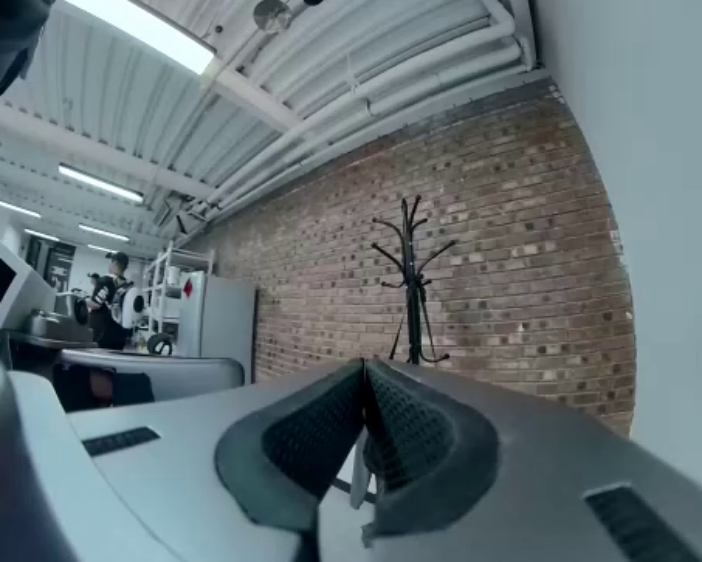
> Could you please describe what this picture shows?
A wide-angle view from a gripper with grey and black fingers shows an indoor workspace with a brick wall, a white corrugated ceiling with pipes and lights, and someone in dark clothing and a cap in the background.
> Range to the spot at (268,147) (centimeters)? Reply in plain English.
167.5 centimeters from the camera.
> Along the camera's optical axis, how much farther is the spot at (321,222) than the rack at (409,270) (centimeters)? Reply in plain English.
Looks like 83.5 centimeters.
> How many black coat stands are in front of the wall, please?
There is one black coat stand.
